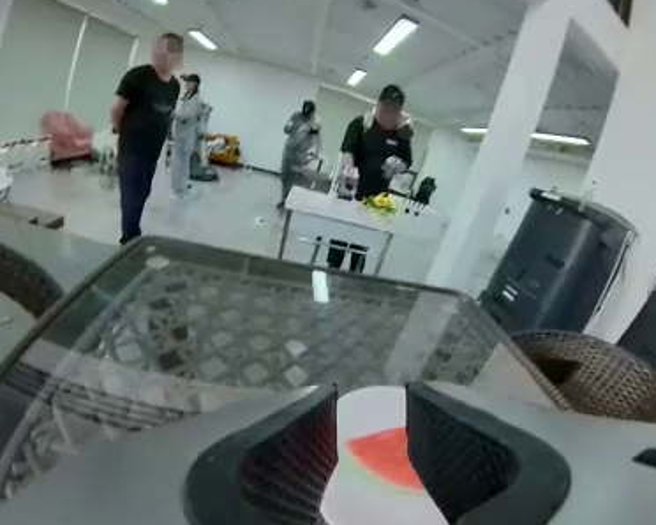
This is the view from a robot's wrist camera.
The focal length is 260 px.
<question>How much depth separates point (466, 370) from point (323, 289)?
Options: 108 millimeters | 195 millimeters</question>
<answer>108 millimeters</answer>
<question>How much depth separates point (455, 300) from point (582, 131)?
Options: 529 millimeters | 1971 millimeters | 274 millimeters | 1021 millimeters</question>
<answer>1971 millimeters</answer>
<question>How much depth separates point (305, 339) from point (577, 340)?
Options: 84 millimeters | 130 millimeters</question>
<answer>130 millimeters</answer>
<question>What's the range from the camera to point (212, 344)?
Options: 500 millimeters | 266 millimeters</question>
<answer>266 millimeters</answer>
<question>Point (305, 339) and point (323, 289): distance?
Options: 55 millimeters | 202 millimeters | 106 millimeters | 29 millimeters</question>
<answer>106 millimeters</answer>
